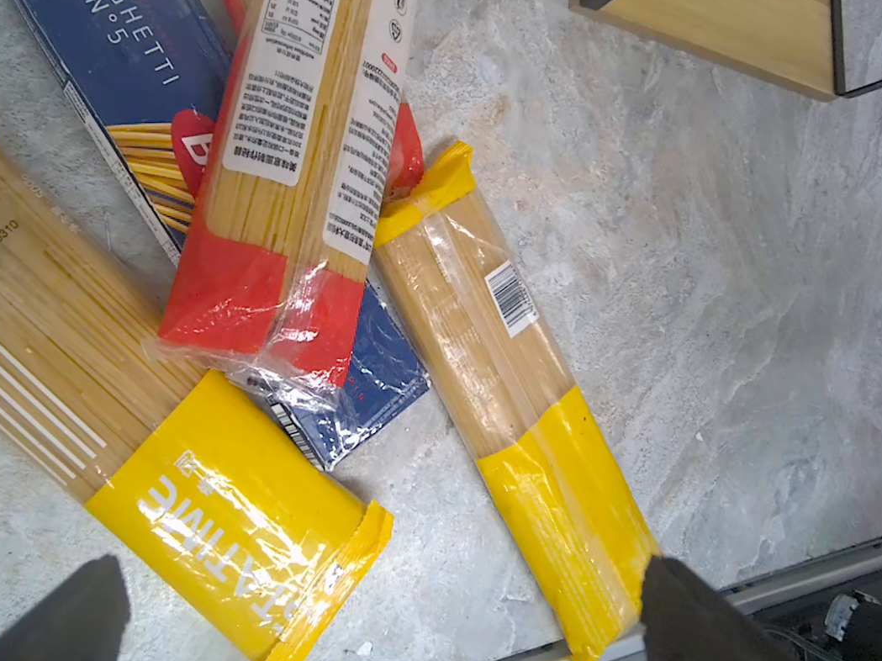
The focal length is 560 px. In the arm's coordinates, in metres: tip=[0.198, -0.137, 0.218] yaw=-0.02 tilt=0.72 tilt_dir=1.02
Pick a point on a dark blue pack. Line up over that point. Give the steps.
Dark blue pack: pixel (121, 26)
Where the gripper would land: (232, 420)
Error right in the picture ≈ -0.055 m
Error up in the picture ≈ 0.166 m
Picture right, in the arm's axes = (cos(yaw), sin(yaw)) = (cos(-0.02), sin(-0.02)) = (1.000, -0.020)
Picture up, in the arm's axes = (-sin(yaw), cos(yaw)) = (0.020, 1.000)
Move = error right × picture right + error up × picture up = -0.055 × (1.000, -0.020) + 0.166 × (0.020, 1.000) = (-0.052, 0.167) m
Target = tip + move = (0.198, -0.137) + (-0.052, 0.167) = (0.146, 0.030) m
Distance to move = √((-0.052)² + 0.167²) = 0.175 m
Lined up already (within 0.02 m)? 0.175 ≥ 0.02, so no
